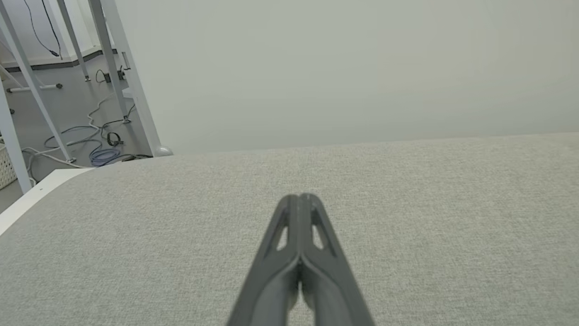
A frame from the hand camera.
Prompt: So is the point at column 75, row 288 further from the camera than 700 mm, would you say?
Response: Nope

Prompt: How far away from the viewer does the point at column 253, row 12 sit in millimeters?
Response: 619 mm

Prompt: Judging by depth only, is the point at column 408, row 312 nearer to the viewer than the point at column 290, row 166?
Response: Yep

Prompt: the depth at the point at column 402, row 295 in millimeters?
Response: 249 mm

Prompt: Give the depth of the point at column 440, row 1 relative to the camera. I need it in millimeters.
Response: 574 mm

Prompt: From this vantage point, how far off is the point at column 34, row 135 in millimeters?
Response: 1661 mm

